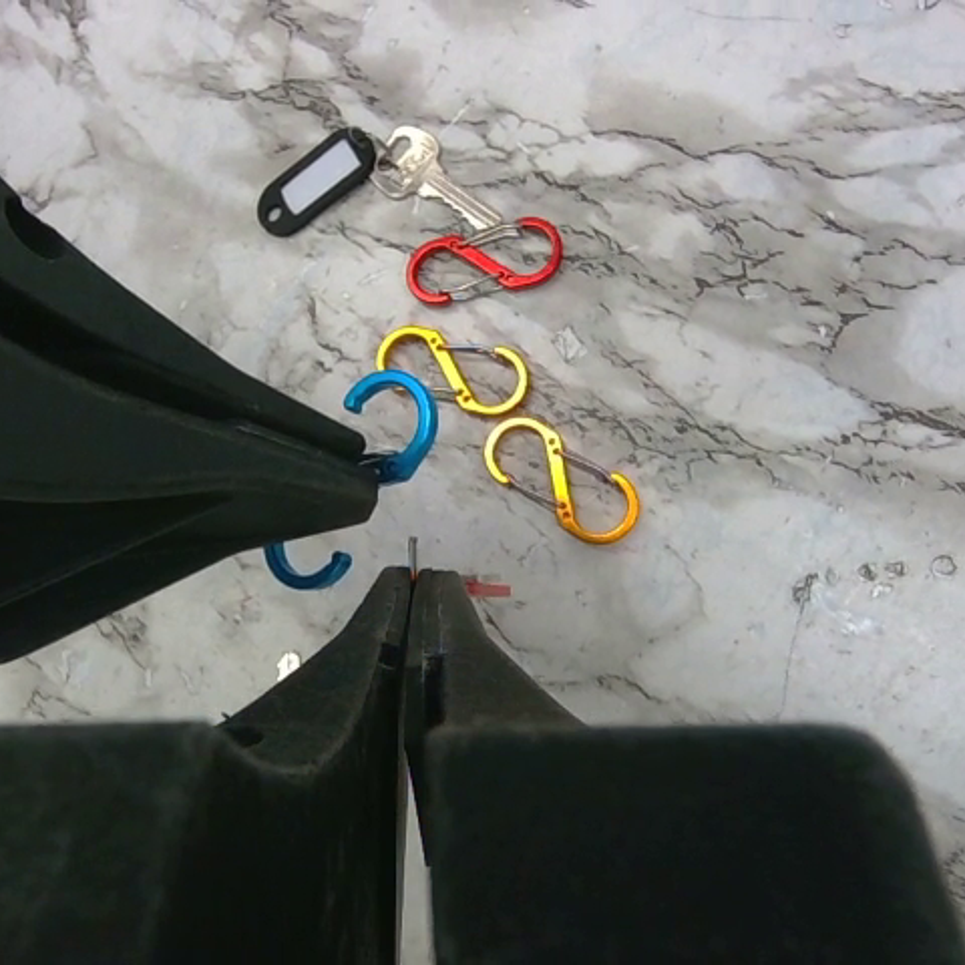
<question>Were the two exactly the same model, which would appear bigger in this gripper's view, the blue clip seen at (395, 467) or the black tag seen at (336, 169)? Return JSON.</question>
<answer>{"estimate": "the blue clip"}</answer>
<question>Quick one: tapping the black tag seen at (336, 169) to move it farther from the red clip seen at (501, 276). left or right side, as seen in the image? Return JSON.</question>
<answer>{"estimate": "right"}</answer>
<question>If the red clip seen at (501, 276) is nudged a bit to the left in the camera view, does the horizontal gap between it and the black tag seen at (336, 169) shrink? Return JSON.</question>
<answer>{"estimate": "yes"}</answer>
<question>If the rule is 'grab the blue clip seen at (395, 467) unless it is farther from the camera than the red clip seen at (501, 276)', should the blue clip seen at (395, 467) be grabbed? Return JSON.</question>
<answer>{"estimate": "yes"}</answer>
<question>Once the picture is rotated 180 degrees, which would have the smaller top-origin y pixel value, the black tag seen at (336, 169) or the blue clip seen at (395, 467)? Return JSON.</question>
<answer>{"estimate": "the blue clip"}</answer>
